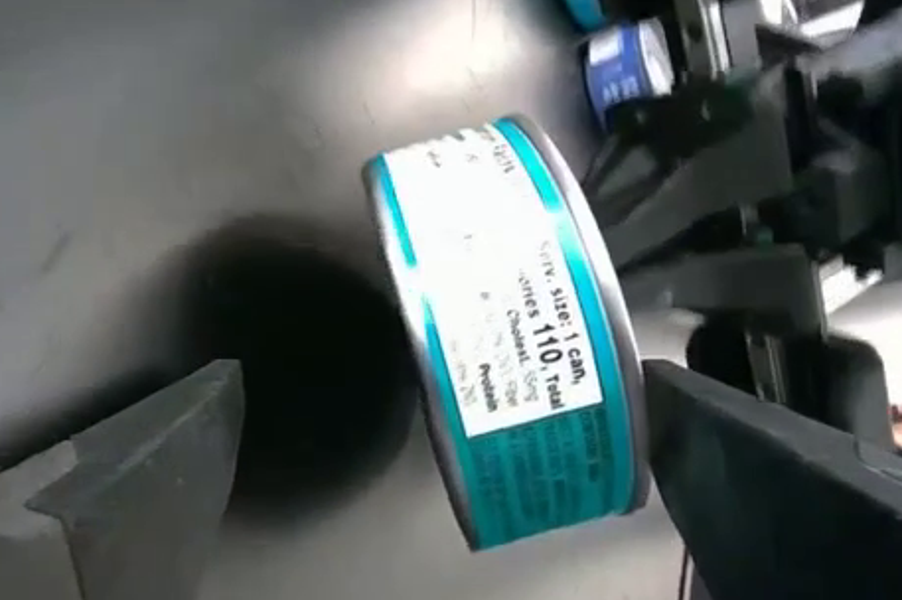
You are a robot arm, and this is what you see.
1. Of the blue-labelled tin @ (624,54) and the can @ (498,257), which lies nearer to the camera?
can
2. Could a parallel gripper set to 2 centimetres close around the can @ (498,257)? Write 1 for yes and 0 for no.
0
